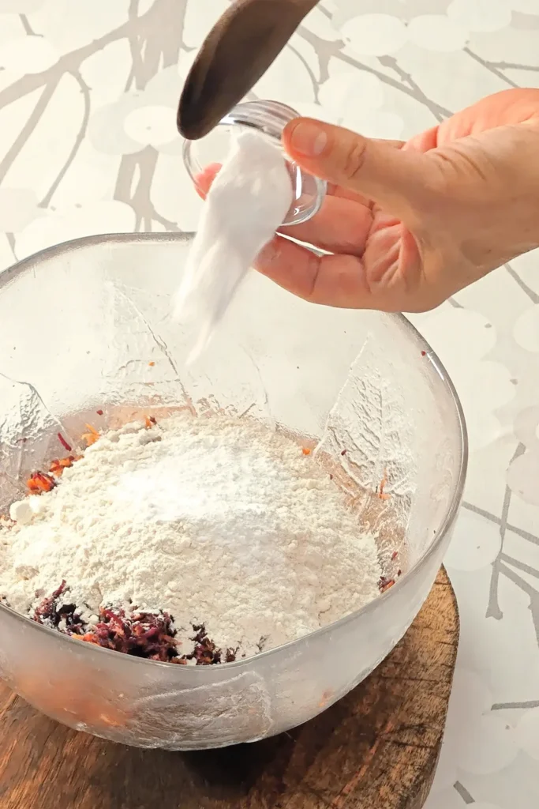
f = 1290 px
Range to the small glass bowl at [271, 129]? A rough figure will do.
Maybe 21 inches.
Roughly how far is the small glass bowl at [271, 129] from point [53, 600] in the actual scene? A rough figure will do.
Close to 8 inches.
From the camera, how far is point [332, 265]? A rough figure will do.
Somewhere near 23 inches.
